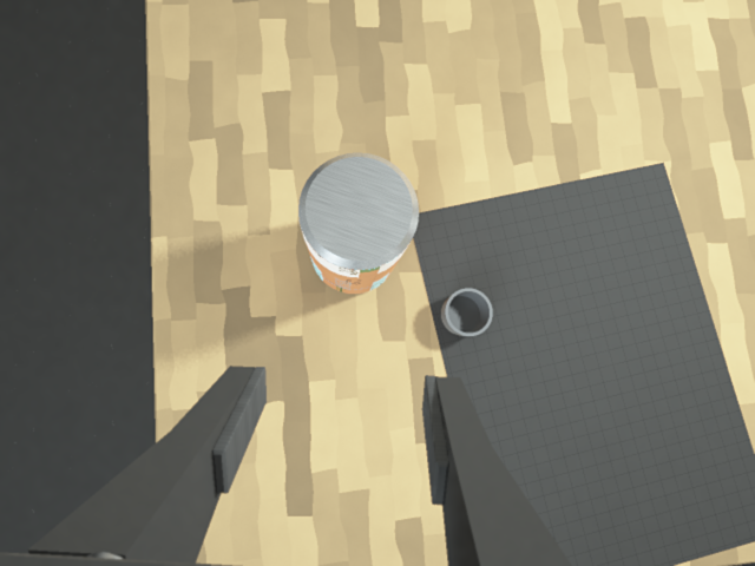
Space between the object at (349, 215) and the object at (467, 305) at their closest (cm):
4.6
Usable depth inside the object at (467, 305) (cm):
2.1
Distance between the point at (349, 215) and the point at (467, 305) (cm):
15.6
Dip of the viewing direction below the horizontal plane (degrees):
81
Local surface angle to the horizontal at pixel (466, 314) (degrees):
0
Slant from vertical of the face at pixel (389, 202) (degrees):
90
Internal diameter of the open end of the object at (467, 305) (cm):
3.1
